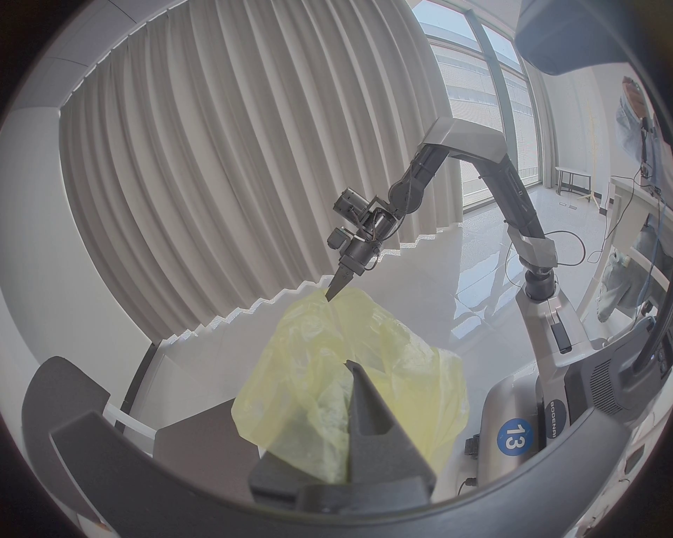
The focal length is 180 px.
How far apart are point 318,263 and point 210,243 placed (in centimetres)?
85.7

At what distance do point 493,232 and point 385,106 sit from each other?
144.0 centimetres

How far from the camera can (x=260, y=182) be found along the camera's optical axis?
111.6 cm

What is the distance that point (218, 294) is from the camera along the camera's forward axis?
4.445 ft

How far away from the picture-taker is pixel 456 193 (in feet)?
4.926

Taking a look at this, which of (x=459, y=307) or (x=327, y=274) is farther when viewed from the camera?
(x=327, y=274)

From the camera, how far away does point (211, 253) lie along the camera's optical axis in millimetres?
1165

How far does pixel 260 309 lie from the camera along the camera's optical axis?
1.447 meters

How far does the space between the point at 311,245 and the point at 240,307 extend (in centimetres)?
83.1

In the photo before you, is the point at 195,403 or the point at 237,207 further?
the point at 237,207

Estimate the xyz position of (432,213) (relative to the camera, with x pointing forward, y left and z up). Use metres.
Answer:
(1.537, -0.880, 0.517)

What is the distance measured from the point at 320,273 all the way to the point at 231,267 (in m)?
0.733

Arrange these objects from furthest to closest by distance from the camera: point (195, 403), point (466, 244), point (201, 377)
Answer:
point (466, 244) → point (201, 377) → point (195, 403)

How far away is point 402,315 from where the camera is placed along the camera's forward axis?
38.63 inches

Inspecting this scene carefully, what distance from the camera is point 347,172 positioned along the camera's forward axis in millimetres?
1223

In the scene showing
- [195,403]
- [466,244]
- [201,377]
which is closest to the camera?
[195,403]

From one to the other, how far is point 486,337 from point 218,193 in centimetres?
176.5

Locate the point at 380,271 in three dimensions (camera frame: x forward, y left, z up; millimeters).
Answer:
(1411, -338, -23)

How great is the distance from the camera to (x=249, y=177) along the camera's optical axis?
1.067 metres

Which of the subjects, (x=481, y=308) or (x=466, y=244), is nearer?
(x=481, y=308)

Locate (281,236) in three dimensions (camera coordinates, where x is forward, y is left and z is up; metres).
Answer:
(1.332, 0.419, 0.243)

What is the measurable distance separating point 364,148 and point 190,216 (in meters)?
1.329

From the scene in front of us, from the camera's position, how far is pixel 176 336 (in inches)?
54.25
